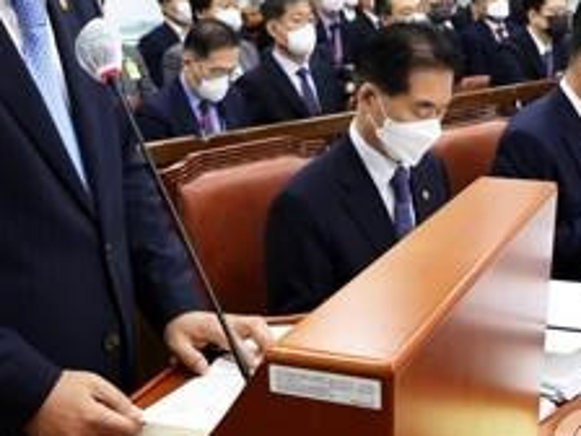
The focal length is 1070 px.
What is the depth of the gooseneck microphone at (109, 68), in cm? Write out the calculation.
Edges: (100, 17), (241, 378)
True size parallel to the image plane ≈ 40.4 cm
Apparent size = √((241 − 100)² + (378 − 17)²) = 388 px
Distance = focal length × true size / apparent size = 1070 × 40.4 / 388 = 111.4 cm
